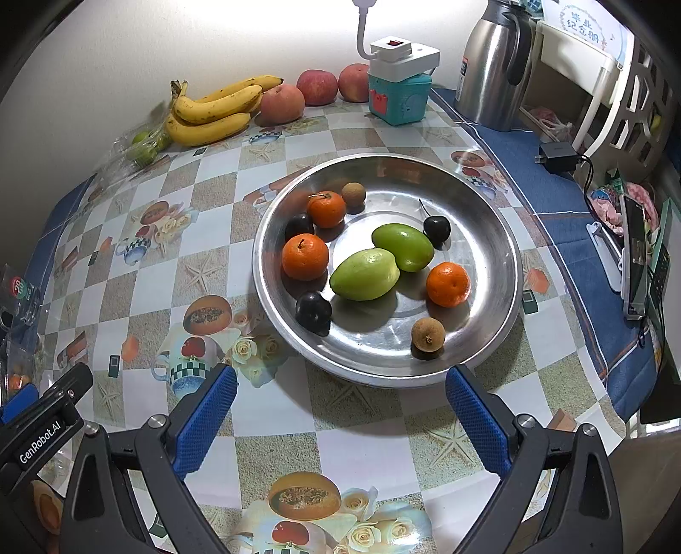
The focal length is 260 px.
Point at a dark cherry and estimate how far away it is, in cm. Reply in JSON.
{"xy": [299, 223], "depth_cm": 22.5}
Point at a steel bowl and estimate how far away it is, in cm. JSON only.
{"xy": [367, 347], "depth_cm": 20.1}
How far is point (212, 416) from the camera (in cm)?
8.2
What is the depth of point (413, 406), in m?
0.18
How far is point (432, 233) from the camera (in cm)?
23.2
